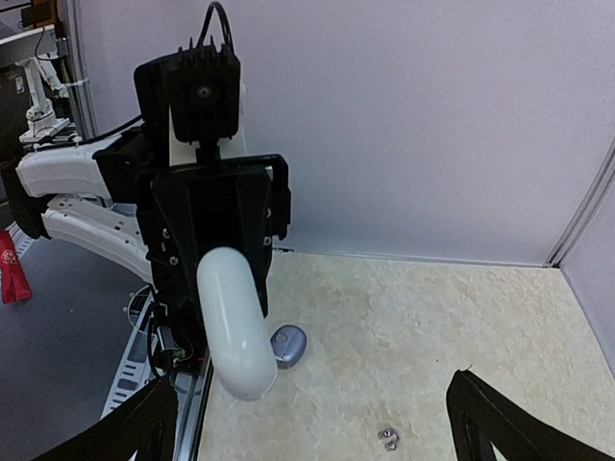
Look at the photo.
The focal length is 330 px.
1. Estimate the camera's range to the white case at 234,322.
About 0.12 m.
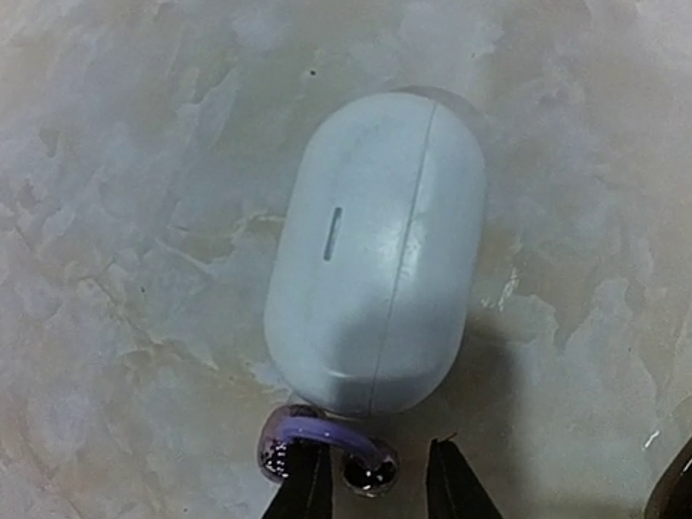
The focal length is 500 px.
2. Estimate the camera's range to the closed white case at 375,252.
About 0.09 m.
